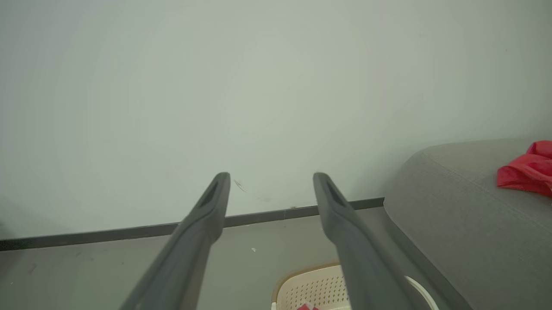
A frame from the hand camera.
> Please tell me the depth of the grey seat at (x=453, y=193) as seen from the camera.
about 45.0 centimeters
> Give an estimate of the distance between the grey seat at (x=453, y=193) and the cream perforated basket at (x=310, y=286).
about 37.2 centimeters
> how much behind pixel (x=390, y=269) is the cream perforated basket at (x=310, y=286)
about 39.4 centimeters
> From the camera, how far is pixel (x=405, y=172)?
about 58.3 centimeters
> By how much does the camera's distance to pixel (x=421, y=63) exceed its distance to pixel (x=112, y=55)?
about 13.6 centimeters
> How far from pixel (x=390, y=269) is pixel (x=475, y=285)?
about 54.5 centimeters
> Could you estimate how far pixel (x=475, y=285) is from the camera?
about 39.2 centimeters
